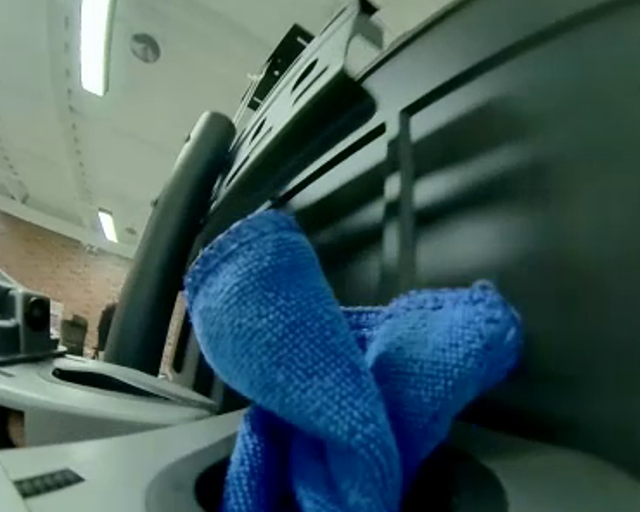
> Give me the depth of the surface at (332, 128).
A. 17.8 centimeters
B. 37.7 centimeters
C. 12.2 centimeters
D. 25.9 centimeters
C
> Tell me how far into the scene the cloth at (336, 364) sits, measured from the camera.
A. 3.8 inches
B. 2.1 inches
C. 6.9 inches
B
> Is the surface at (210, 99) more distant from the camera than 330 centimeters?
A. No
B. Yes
A
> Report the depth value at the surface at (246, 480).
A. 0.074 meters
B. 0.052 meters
B
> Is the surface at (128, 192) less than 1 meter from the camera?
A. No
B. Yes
A
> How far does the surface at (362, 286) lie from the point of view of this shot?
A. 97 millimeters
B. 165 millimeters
B
